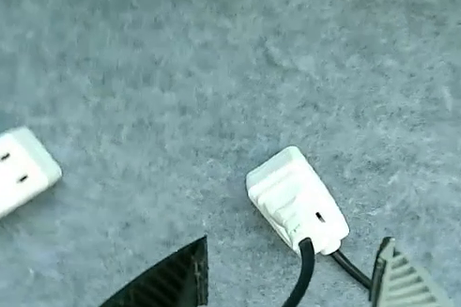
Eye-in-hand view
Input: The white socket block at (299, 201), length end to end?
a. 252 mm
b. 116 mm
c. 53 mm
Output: c
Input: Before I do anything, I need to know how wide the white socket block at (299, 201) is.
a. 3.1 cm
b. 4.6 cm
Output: a
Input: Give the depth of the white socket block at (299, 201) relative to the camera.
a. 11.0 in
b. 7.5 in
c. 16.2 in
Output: b
